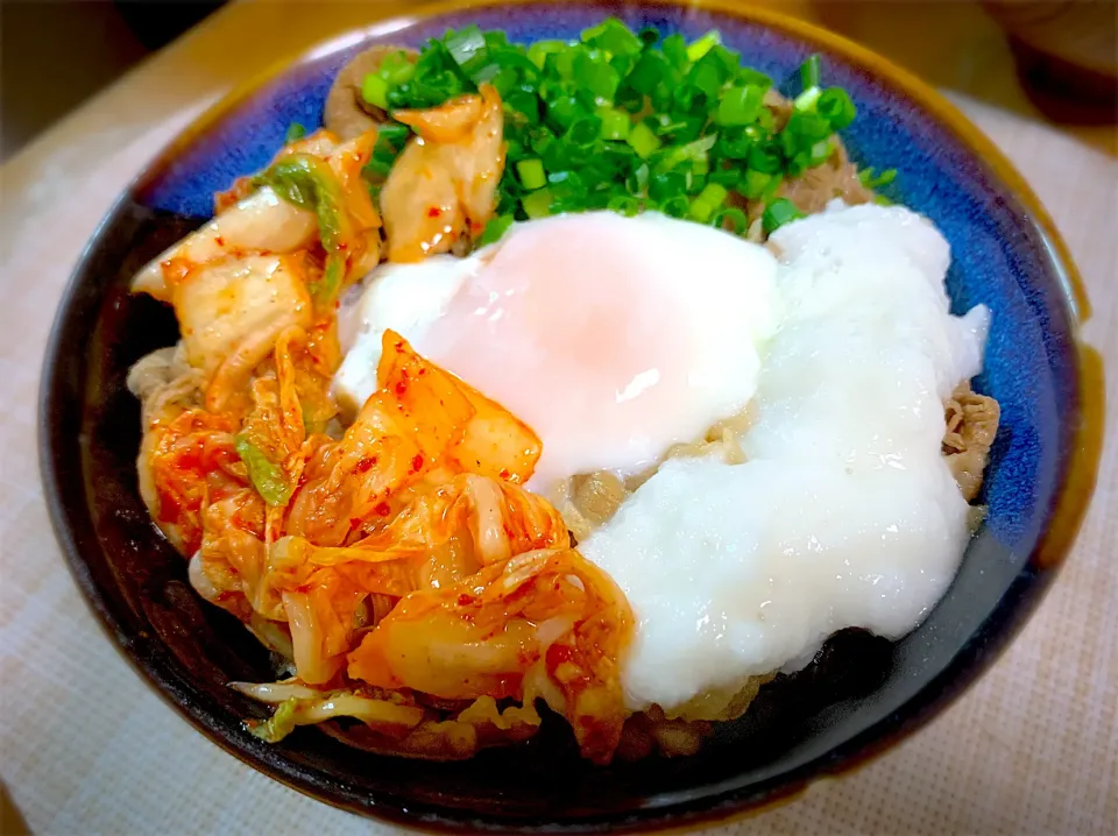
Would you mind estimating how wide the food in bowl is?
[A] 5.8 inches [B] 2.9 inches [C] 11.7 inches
[A] 5.8 inches
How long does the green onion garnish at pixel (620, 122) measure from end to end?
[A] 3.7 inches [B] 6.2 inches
[A] 3.7 inches
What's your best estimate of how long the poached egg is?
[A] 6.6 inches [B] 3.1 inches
[B] 3.1 inches
